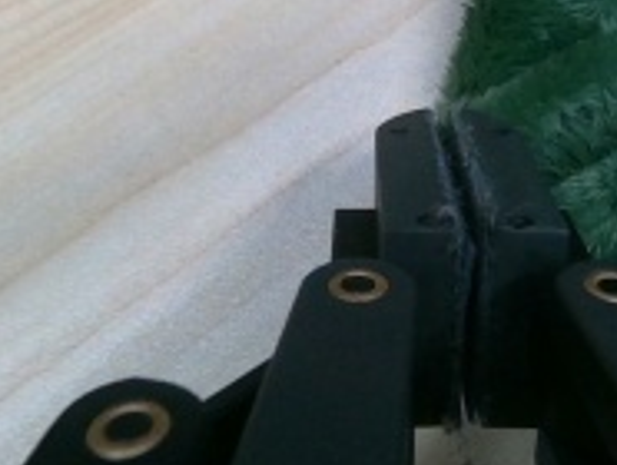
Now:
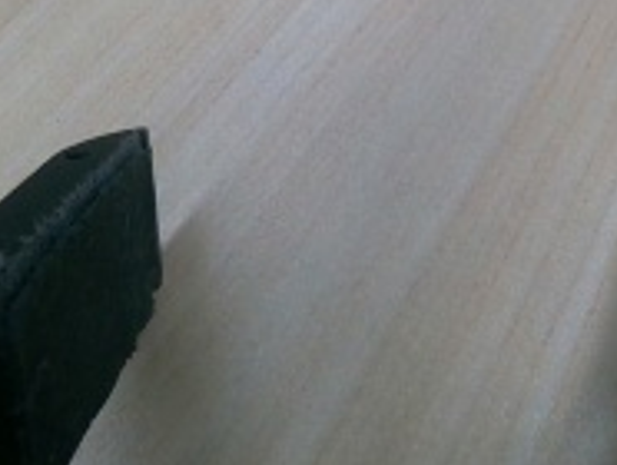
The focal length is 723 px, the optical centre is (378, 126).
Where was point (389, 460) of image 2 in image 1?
out of view
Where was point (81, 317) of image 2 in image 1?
on the gripper
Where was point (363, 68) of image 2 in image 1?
out of view
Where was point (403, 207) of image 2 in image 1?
out of view
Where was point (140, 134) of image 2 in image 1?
on the gripper
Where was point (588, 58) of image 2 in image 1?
out of view
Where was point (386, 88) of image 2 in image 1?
out of view
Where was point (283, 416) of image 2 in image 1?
out of view
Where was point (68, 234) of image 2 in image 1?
on the gripper
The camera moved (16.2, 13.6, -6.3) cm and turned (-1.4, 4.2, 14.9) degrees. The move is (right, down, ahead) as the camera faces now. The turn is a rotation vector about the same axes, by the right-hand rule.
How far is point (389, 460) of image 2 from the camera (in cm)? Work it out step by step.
Same point in image 1: out of view, so can't triangulate
Depth by eye: about 9.3 cm
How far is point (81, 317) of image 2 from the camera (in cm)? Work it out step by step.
Same point in image 1: it moves with the camera, so can't triangulate
Depth by eye: about 7.1 cm
